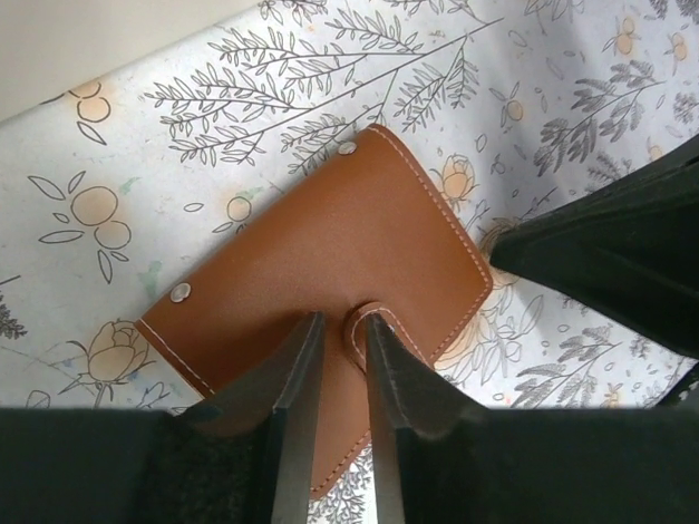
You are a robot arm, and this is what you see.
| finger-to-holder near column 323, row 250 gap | 25 millimeters |
